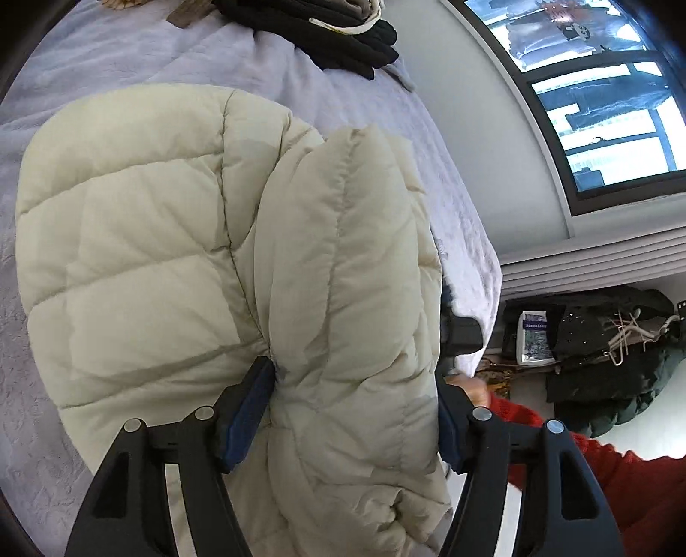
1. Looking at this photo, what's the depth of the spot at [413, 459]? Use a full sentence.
The z-distance from the camera to the spot at [413, 459] is 76 millimeters.
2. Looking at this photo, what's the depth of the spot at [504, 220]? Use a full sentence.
The z-distance from the camera to the spot at [504, 220] is 1049 millimeters.
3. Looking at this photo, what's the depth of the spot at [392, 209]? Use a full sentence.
The z-distance from the camera to the spot at [392, 209] is 86 millimeters.
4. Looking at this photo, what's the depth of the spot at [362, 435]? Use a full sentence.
The z-distance from the camera to the spot at [362, 435] is 81 millimeters.
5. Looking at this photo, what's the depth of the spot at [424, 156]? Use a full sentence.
The z-distance from the camera to the spot at [424, 156] is 491 millimeters.
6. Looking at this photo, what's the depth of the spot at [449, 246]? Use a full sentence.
The z-distance from the camera to the spot at [449, 246] is 476 millimeters.
